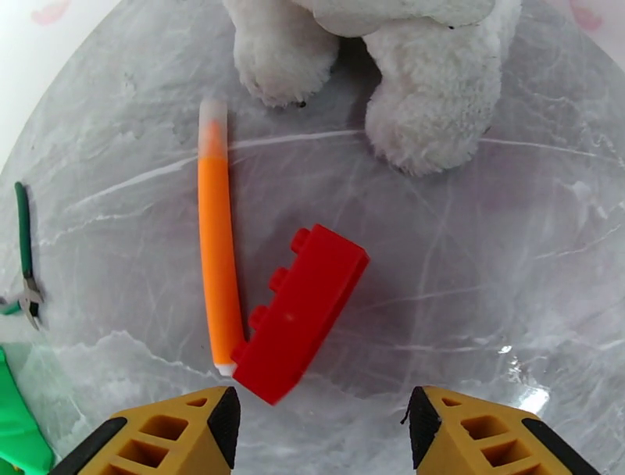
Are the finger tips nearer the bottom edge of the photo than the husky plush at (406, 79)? Yes.
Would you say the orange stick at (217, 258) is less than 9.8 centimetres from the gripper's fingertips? Yes.
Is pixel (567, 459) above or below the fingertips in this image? Pixel (567, 459) appears below the fingertips in the image.
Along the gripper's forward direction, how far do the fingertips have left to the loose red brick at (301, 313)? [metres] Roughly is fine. Around 0.03 metres forward.
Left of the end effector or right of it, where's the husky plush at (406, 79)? The husky plush at (406, 79)? right.
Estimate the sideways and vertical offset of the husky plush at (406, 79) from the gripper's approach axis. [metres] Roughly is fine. It's 0.03 metres right and 0.09 metres up in the gripper's frame.
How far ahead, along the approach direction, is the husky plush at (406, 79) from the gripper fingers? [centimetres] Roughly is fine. 5 centimetres in the pointing direction.
